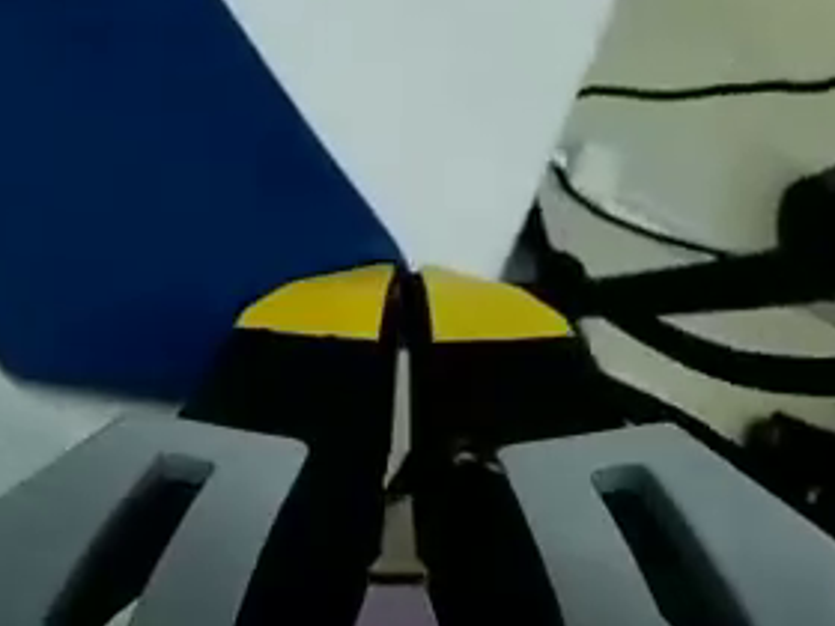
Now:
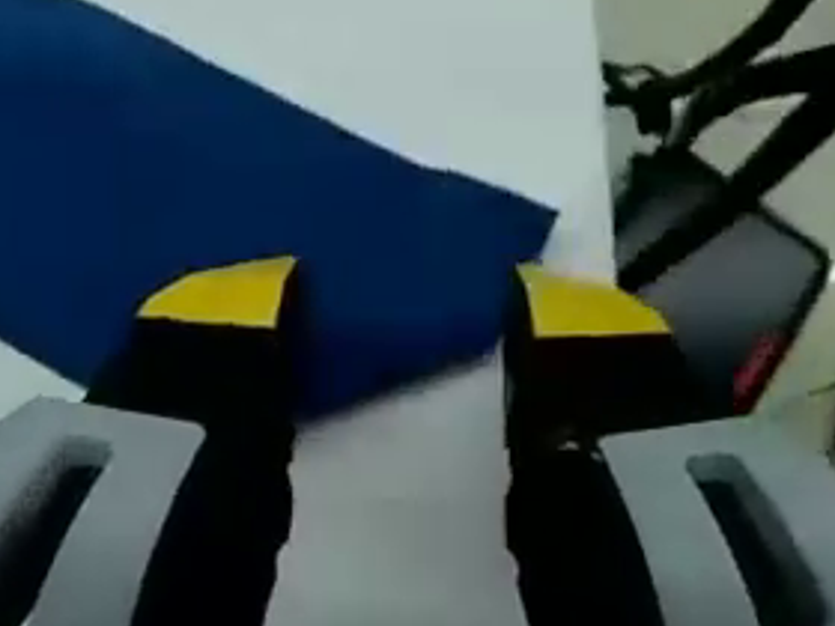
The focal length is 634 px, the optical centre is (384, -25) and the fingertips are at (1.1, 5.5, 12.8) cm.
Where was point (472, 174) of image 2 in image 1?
[366, 197]
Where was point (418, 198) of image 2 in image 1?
[310, 198]
